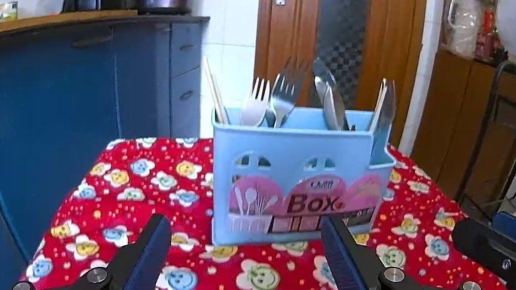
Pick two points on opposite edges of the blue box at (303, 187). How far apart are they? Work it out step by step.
Physical size ≈ 14.0 cm
Opposite edges: (303, 108), (303, 240)
Size in the image = 240 - 108 = 132 px
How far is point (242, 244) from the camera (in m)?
0.284
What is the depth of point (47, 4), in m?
0.831
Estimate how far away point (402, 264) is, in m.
0.255
